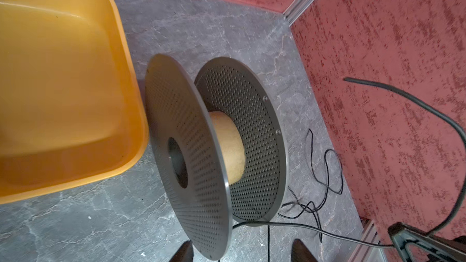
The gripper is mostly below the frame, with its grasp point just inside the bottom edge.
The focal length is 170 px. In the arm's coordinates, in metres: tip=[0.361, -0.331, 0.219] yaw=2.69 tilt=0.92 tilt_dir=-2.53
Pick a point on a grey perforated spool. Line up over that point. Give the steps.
Grey perforated spool: pixel (229, 86)
Going straight down, the gripper lands at: (164, 224)
Error right in the picture ≈ 0.027 m
Error up in the picture ≈ 0.150 m
Picture right, in the arm's axes = (cos(yaw), sin(yaw)) = (cos(2.69), sin(2.69)) = (-0.900, 0.436)
Picture up, in the arm's axes = (-sin(yaw), cos(yaw)) = (-0.436, -0.900)
Move = error right * picture right + error up * picture up = 0.027 * (-0.900, 0.436) + 0.150 * (-0.436, -0.900) = (-0.090, -0.123) m
Goal = tip + move = (0.361, -0.331) + (-0.090, -0.123) = (0.271, -0.454) m
Distance to move = sqrt((-0.090)^2 + (-0.123)^2) = 0.152 m
Lined up before the move (within 0.02 m)? 0.152 >= 0.02, so no
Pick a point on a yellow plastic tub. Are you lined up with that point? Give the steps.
Yellow plastic tub: pixel (72, 126)
Going straight down, the gripper lands at: (164, 224)
Error right in the picture ≈ -0.126 m
Error up in the picture ≈ 0.118 m
Picture right, in the arm's axes = (cos(yaw), sin(yaw)) = (cos(2.69), sin(2.69)) = (-0.900, 0.436)
Picture up, in the arm's axes = (-sin(yaw), cos(yaw)) = (-0.436, -0.900)
Move = error right * picture right + error up * picture up = -0.126 * (-0.900, 0.436) + 0.118 * (-0.436, -0.900) = (0.062, -0.161) m
Goal = tip + move = (0.361, -0.331) + (0.062, -0.161) = (0.423, -0.492) m
Distance to move = sqrt(0.062^2 + (-0.161)^2) = 0.173 m
Lined up (within 0.02 m)? 0.173 >= 0.02, so no
